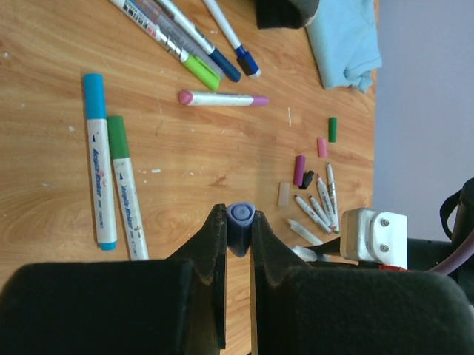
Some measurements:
### Work out how far the blue pen cap at pixel (94,95) is from the camera's viewpoint. [cm]
19.4 cm

### The blue pen cap at pixel (94,95) length? [cm]
3.1 cm

